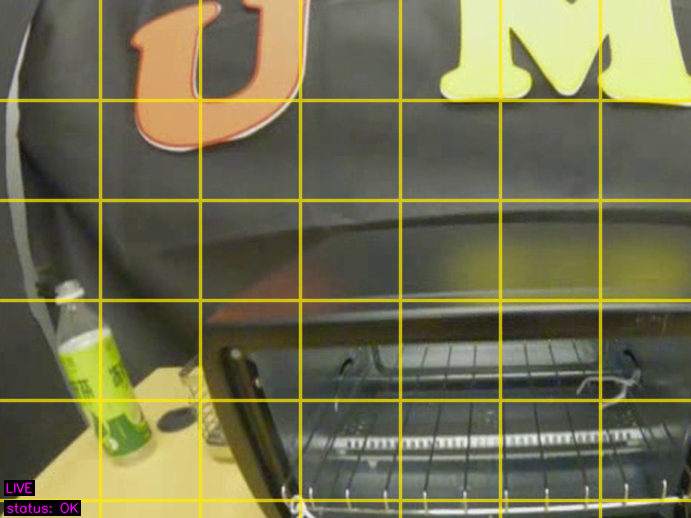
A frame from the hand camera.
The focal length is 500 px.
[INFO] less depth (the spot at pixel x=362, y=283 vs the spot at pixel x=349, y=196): spot at pixel x=362, y=283
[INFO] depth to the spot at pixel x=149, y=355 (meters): 0.74
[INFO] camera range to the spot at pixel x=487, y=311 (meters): 0.20
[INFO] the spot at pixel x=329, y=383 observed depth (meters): 0.36
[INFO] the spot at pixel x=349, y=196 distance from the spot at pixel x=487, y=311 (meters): 0.46
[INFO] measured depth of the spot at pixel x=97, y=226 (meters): 0.73
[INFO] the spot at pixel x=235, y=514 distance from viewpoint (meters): 0.34
